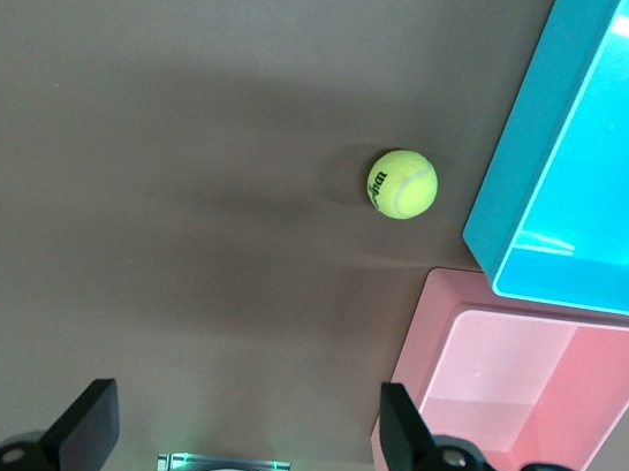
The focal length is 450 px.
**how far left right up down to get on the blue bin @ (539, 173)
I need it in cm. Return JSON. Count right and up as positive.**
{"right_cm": 23.3, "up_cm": 8.4}

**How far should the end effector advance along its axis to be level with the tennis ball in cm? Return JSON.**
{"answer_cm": 25.9}

